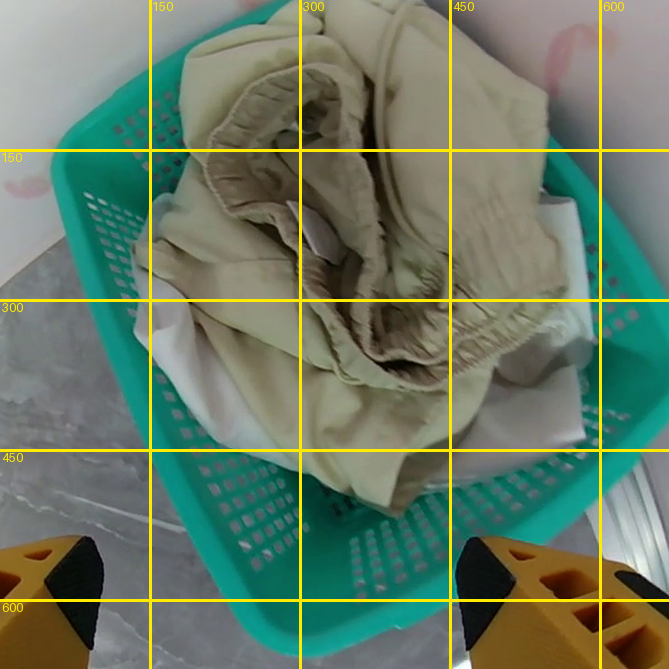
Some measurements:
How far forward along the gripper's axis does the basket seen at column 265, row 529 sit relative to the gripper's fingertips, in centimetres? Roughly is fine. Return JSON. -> {"result_cm": 10}
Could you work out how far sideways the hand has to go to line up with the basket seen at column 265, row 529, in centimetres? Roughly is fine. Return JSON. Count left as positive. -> {"left_cm": 1}
